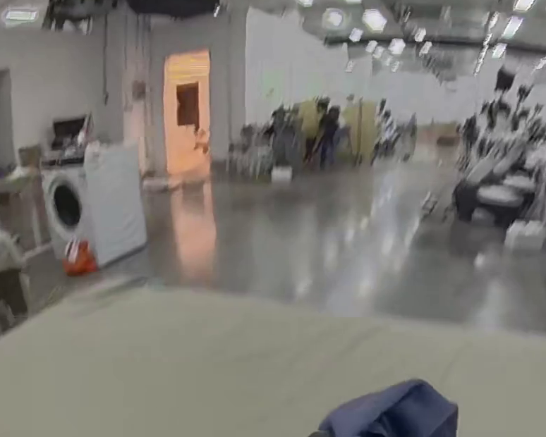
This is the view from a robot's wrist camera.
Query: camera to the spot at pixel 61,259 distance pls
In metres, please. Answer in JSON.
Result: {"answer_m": 3.02}
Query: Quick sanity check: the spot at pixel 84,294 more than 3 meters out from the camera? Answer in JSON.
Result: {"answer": false}
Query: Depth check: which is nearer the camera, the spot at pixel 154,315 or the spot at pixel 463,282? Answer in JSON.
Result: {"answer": "spot at pixel 154,315"}
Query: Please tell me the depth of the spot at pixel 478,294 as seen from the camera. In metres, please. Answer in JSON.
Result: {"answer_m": 2.19}
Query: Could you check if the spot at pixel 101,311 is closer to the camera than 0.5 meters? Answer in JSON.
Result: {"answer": false}
